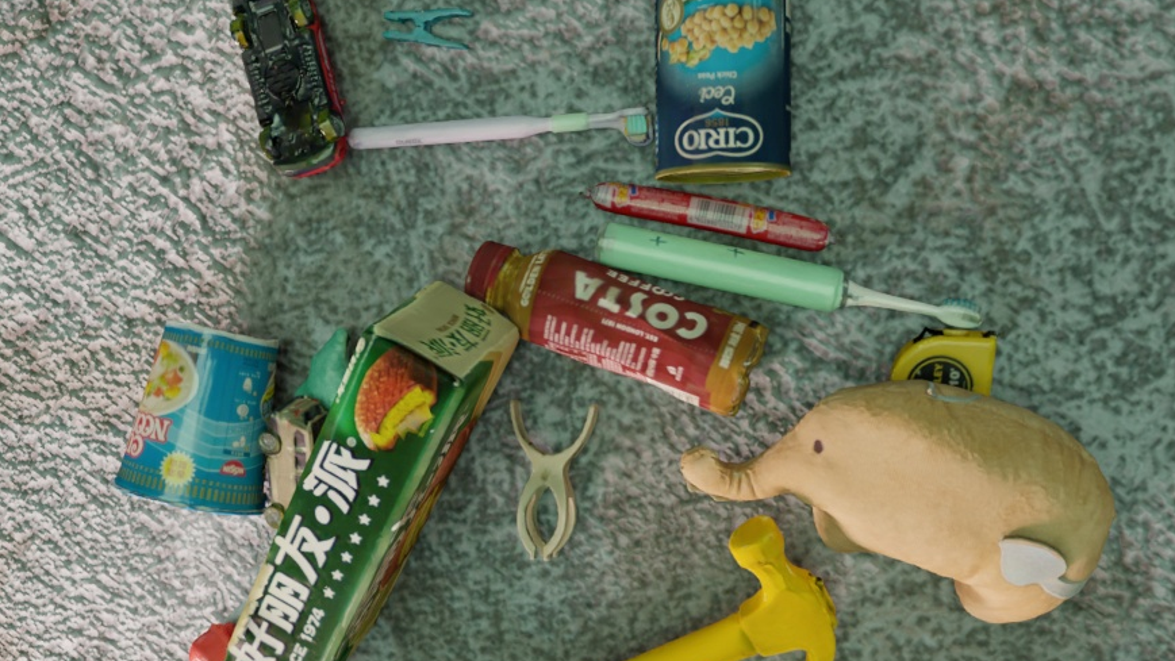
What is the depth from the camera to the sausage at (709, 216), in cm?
72.1
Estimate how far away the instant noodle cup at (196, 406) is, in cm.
77.9
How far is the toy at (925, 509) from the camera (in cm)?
67.8
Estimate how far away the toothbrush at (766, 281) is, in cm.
71.3
